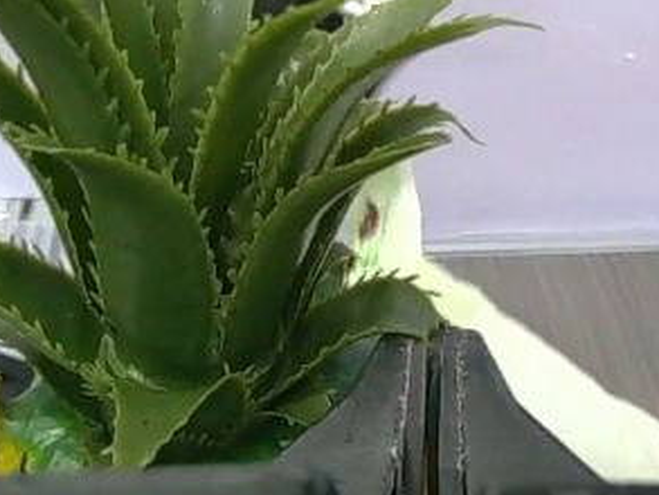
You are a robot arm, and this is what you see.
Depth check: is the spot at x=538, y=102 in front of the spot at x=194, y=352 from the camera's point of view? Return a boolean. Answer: false
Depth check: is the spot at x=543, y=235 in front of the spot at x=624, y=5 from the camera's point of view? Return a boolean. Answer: false
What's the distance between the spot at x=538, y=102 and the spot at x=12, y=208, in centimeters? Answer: 44.8
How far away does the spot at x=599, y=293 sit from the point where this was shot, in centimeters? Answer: 73.0
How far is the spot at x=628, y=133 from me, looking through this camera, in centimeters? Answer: 76.3
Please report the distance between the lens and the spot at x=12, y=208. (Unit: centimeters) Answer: 76.9
